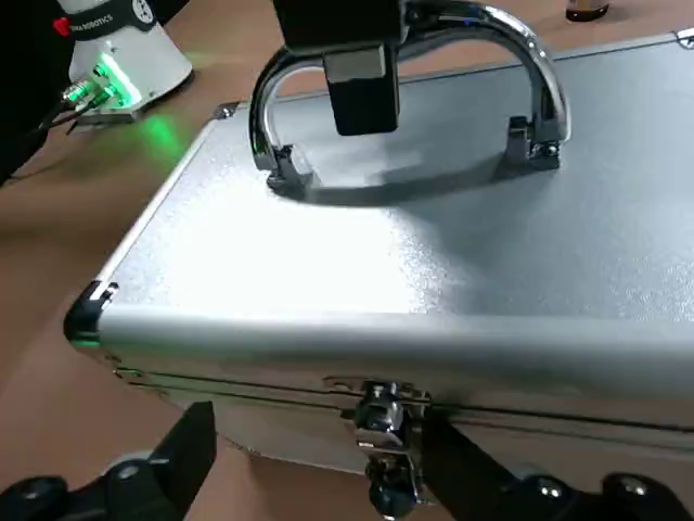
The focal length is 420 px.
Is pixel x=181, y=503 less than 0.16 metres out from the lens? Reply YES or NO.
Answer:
YES
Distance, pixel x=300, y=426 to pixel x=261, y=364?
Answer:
0.060 metres
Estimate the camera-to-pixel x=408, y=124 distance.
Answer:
0.175 metres
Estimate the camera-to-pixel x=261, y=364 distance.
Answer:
0.130 metres
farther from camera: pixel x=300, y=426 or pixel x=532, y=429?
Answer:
pixel x=300, y=426
